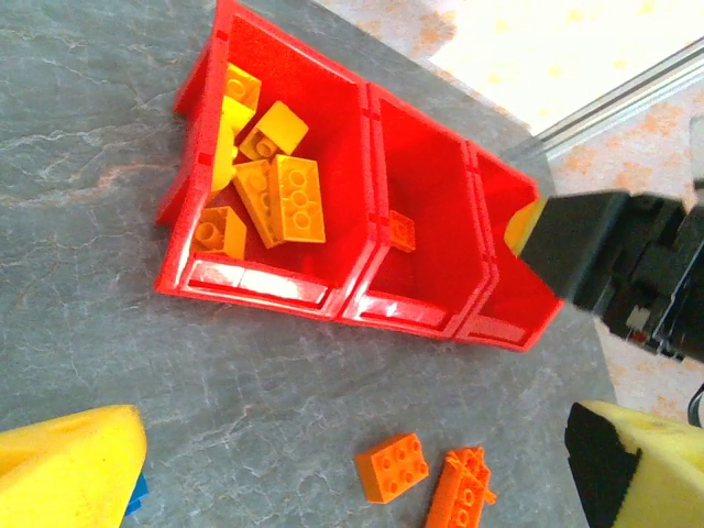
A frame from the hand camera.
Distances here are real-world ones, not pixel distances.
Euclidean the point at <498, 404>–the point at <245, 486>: 0.275 metres
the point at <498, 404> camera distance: 0.430 metres
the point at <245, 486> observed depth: 0.256 metres
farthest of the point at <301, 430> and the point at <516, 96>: the point at <516, 96>
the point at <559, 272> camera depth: 0.217 metres
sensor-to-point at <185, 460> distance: 0.240 metres
